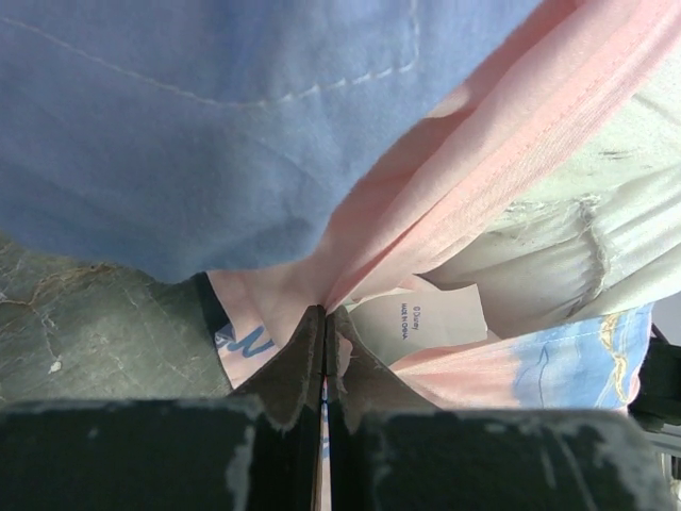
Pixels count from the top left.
Input: Which is further off, pixel (203, 366) or pixel (596, 334)?
Output: pixel (203, 366)
Input: How much distance separates the camera from pixel (641, 59)?
Output: roughly 110 millimeters
Input: Who's closer to the camera, pixel (420, 103) or pixel (620, 282)?
Output: pixel (420, 103)
Input: How far from the camera would you say pixel (627, 364) is?
Output: roughly 190 millimeters
Input: For this image, determine the depth of pixel (517, 258).
Output: roughly 184 millimeters
